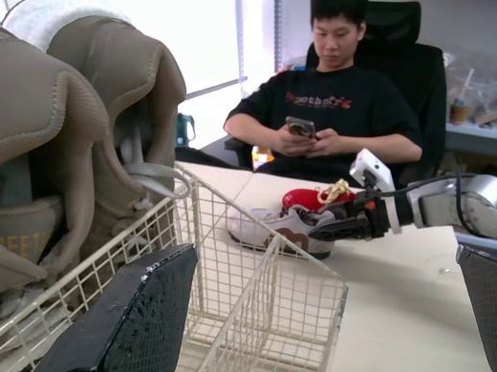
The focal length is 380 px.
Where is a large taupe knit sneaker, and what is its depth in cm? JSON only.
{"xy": [132, 70], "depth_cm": 21.0}
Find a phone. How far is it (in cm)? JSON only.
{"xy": [299, 127], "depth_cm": 103.0}
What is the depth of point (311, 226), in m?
0.521
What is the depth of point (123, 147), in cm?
22.1
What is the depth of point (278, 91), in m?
1.298
